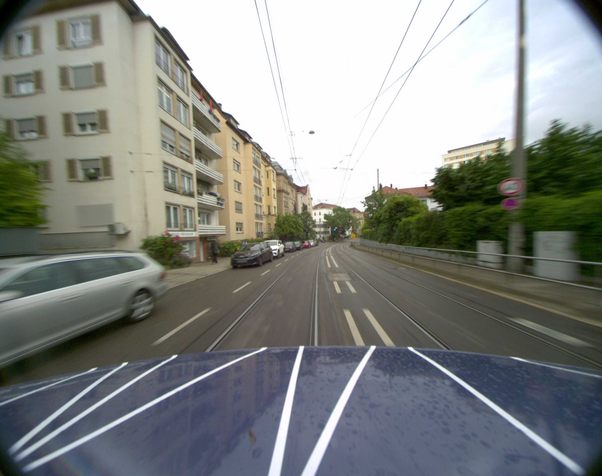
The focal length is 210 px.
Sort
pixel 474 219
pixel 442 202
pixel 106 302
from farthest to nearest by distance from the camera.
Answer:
1. pixel 442 202
2. pixel 474 219
3. pixel 106 302

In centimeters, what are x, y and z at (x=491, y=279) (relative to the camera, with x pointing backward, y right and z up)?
(-733, 657, -135)

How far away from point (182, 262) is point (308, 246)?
28112mm

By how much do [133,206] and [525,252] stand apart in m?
19.4

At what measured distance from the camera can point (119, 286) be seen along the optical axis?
396cm

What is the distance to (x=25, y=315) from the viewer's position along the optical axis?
105 inches

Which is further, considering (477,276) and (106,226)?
(106,226)

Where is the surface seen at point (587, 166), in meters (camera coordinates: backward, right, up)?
(-6.71, 9.07, 2.35)

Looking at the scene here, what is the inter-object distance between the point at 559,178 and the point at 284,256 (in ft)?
57.1

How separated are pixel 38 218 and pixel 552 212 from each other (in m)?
16.4

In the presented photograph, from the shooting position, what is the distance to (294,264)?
44.6ft

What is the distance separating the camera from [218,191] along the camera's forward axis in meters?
26.6

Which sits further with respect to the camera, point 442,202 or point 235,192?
point 235,192

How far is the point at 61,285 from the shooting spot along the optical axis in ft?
10.5

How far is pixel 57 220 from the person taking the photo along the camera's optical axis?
1328 cm

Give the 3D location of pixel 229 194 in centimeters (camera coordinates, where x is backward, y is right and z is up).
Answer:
(-2646, -911, 567)

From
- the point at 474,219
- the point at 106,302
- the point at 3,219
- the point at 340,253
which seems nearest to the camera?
the point at 106,302

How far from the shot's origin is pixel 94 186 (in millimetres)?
12954

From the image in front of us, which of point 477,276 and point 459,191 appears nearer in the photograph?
point 477,276

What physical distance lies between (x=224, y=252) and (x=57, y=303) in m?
18.6

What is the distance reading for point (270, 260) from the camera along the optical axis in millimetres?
15080

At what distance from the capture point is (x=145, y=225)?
45.6 feet

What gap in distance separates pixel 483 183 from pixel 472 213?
91.8 inches
